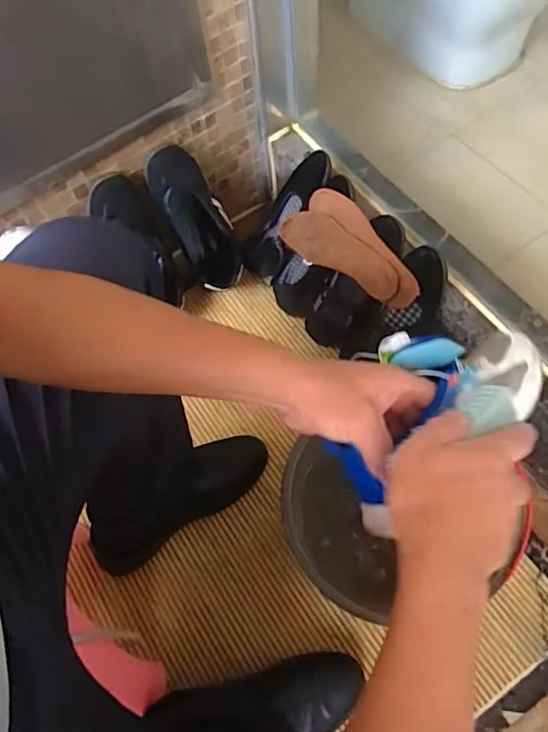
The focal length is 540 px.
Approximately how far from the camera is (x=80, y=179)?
850 mm

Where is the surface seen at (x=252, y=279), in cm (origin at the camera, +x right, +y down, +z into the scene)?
(-4.1, -15.7, 100.7)

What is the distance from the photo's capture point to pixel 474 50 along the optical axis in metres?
1.163

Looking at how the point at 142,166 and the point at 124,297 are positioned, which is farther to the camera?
the point at 142,166

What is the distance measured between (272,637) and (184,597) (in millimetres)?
141

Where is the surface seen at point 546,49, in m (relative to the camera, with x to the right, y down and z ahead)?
(0.620, -0.719, 1.272)

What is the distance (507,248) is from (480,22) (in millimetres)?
465

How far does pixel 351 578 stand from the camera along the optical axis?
64.0cm

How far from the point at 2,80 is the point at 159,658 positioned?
2.603 ft

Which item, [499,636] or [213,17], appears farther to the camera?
[213,17]

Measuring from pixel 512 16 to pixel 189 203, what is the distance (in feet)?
2.483

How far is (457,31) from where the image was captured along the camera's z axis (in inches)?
44.80

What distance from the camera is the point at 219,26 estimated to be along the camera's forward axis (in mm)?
817

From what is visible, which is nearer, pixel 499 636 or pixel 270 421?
pixel 499 636

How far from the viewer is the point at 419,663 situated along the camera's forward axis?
0.272 metres

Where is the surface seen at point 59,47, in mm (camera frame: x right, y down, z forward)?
(-276, -407, 703)

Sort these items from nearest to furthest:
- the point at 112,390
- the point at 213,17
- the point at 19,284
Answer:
the point at 19,284 < the point at 112,390 < the point at 213,17

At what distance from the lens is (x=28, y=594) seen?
0.423m

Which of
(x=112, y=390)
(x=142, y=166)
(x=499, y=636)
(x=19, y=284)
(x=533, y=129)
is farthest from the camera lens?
(x=533, y=129)

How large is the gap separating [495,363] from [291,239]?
49.0 cm

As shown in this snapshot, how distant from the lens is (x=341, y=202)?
2.792 ft

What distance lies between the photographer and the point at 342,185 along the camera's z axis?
86.3 cm

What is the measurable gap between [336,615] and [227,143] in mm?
797
